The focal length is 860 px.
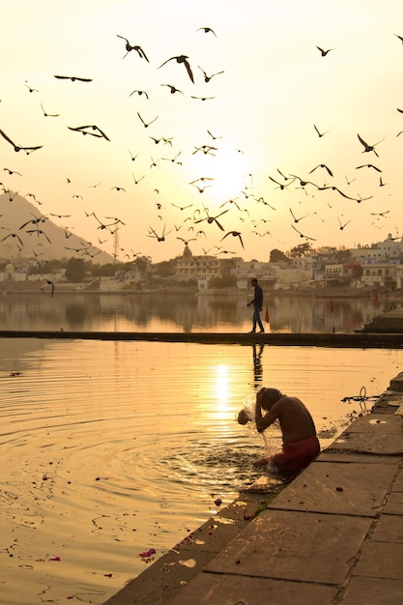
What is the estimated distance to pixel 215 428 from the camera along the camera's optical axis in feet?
34.4

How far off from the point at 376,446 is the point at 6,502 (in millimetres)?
3222

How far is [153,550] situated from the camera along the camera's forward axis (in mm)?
6000

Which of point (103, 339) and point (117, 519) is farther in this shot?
point (103, 339)

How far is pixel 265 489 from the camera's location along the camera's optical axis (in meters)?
6.77

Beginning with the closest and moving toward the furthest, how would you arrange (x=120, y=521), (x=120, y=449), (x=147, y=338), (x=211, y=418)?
(x=120, y=521)
(x=120, y=449)
(x=211, y=418)
(x=147, y=338)

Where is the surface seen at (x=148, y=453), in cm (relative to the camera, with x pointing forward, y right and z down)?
(927, -58, 164)

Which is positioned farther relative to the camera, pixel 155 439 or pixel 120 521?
pixel 155 439

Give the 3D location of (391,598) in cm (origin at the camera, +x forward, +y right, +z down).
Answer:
(386, 86, 134)

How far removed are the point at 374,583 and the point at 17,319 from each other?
52.9m

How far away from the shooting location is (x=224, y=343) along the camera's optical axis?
23.1 m

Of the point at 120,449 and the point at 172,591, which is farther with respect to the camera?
the point at 120,449

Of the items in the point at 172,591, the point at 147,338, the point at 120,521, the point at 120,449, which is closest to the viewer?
the point at 172,591

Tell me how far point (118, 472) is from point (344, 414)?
4223mm

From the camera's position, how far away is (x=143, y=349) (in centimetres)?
2233

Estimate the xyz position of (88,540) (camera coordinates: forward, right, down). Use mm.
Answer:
(6375, -843, 1775)

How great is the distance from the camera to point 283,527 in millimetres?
5082

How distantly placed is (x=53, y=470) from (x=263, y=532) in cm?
404

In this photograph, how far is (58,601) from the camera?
5262 mm

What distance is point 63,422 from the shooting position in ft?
36.7

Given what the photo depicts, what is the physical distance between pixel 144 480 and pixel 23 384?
7.86 metres

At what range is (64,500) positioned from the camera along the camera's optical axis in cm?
743

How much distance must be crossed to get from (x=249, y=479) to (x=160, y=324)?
134ft
